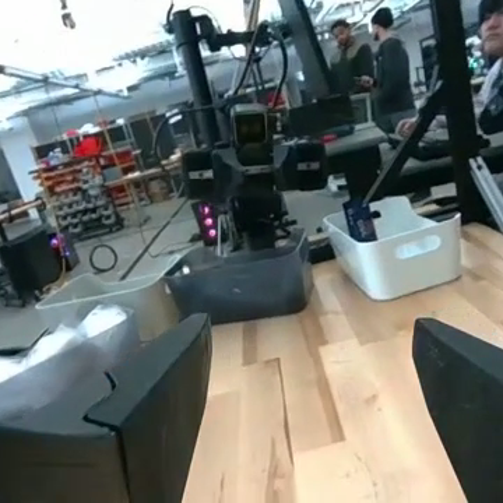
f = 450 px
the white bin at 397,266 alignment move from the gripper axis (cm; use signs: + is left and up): (-11, -11)
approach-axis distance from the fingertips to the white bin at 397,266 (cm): 33
